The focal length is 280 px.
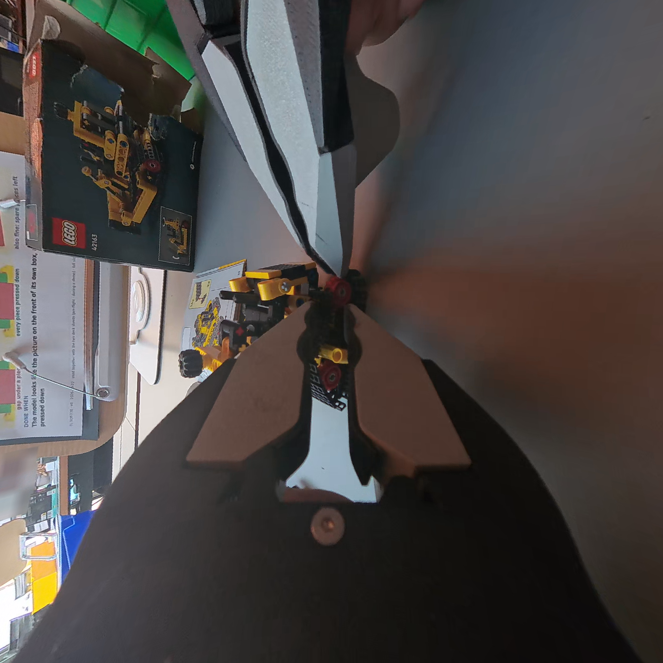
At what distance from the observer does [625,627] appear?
9.1 cm

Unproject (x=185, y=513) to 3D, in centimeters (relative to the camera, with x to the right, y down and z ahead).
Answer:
(-2.9, 3.6, 5.5)

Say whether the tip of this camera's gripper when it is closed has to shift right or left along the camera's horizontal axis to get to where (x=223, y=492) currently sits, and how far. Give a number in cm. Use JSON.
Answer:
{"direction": "left", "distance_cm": 2.2}

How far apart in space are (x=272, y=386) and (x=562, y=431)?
0.10 meters

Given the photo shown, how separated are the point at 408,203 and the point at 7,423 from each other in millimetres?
428

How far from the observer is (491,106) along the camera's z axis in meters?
0.12

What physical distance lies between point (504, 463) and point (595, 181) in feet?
0.33

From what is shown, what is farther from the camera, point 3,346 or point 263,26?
point 3,346

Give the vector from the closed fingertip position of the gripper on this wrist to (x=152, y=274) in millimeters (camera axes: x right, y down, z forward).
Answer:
(-254, -67, 244)

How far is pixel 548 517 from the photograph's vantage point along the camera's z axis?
0.06 m

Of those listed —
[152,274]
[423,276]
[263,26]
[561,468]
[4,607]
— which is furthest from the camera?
[4,607]

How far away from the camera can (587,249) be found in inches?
3.80

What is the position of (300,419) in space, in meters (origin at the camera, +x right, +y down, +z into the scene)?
(-0.008, 0.023, 0.074)

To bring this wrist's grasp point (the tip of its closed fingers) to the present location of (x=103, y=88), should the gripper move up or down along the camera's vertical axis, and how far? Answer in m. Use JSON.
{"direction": "up", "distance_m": 0.173}

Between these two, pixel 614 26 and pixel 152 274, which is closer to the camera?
pixel 614 26

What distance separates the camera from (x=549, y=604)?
0.135 ft

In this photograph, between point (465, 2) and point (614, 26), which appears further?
point (465, 2)

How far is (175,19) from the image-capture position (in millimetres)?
109

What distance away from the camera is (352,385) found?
8.5 centimetres

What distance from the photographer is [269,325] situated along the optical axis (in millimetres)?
143

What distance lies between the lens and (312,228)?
121 millimetres

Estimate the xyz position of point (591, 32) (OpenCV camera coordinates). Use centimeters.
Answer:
(8.8, -10.1, 9.4)

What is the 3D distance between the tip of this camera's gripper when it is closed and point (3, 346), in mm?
352

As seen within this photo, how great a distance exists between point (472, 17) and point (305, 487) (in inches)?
10.51

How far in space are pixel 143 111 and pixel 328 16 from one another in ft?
0.91

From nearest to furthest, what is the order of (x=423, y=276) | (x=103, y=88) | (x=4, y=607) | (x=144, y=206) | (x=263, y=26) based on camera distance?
(x=263, y=26) → (x=423, y=276) → (x=103, y=88) → (x=144, y=206) → (x=4, y=607)

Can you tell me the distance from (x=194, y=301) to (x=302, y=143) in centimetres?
23.9
